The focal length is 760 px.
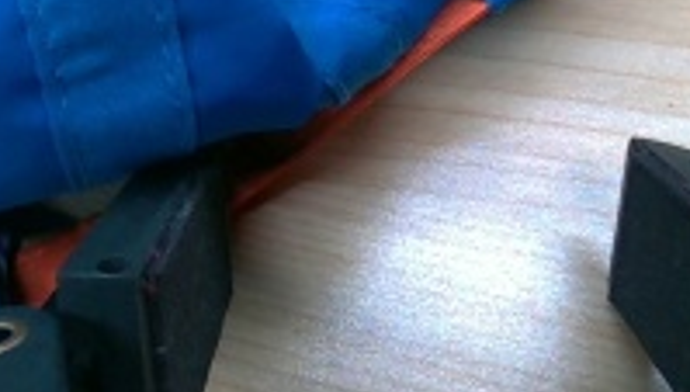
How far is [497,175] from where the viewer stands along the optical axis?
0.434ft

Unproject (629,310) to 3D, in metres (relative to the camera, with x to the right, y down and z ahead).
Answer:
(0.040, 0.016, 0.106)

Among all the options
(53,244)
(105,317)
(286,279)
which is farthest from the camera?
(286,279)

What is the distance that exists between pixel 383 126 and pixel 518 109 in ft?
0.082

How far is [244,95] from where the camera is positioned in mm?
84

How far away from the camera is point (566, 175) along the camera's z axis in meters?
0.132

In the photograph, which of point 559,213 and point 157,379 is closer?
point 157,379

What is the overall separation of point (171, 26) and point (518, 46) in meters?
0.084

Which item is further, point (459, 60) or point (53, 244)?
point (459, 60)

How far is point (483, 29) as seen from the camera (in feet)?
0.478

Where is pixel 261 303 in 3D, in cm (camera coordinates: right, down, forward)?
(-1.4, 1.7, 12.4)

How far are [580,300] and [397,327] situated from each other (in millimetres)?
30

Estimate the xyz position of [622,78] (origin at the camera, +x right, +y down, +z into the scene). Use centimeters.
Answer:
(5.2, -2.2, 13.9)

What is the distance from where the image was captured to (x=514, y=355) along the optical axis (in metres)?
0.119

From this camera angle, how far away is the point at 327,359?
0.120 meters

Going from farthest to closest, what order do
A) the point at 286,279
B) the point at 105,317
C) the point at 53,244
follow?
the point at 286,279 > the point at 53,244 > the point at 105,317

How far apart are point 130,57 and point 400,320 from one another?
0.064m

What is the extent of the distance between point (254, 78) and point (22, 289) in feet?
0.148

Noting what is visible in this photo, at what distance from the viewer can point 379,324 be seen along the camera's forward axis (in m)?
0.122

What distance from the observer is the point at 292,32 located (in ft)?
0.275

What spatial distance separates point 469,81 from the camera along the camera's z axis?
0.141 meters

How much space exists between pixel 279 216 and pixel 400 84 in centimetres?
3.5

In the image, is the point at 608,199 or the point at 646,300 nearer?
the point at 646,300
